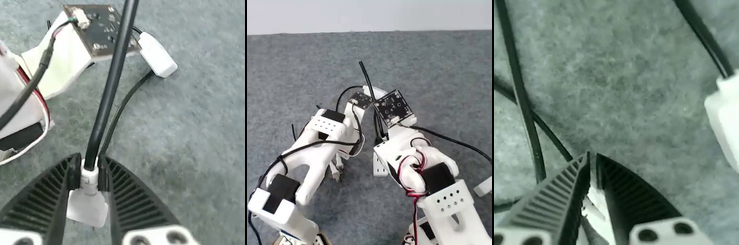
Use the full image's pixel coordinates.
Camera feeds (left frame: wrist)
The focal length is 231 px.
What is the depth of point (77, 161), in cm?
12.4
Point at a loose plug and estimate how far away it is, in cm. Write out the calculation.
Location: (157, 53)
Endpoints: (139, 35), (170, 74)
Apparent size = sqrt((170 - 139)^2 + (74 - 35)^2) = 50 px
True size: about 6.2 cm
Distance from the camera = focal length * true size / apparent size = 231 * 6.2 / 50 = 28.6 cm
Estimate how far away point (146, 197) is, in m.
0.094
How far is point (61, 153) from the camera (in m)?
0.250
